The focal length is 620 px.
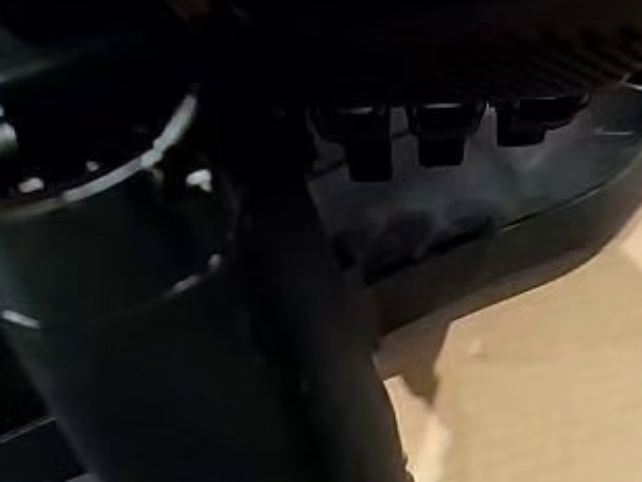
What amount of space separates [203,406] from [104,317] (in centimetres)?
1.3

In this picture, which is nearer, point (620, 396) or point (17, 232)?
point (17, 232)

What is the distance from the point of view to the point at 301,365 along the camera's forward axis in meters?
0.06

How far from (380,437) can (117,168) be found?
41 millimetres

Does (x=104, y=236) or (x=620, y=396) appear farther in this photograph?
(x=620, y=396)

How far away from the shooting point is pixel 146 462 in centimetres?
6.3

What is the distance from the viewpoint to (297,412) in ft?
0.21

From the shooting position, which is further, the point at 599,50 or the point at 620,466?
the point at 620,466

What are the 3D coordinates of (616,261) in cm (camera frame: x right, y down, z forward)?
(9.7, 0.6, 20.0)

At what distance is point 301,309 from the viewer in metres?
0.06

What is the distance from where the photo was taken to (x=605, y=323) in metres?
0.18

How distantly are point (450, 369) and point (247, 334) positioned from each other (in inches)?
5.34

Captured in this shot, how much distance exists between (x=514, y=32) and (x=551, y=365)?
0.468ft

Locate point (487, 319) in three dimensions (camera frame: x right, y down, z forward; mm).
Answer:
(53, 25, 193)

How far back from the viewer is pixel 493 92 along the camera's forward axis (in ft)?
0.21

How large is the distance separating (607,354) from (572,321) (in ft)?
0.05

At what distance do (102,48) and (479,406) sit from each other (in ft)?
0.48

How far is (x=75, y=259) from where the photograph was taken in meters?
0.05

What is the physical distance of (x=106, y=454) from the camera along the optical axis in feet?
0.20

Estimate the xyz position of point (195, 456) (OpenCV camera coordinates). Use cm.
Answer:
(-1.3, 2.2, 6.3)

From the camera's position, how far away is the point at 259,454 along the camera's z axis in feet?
0.21
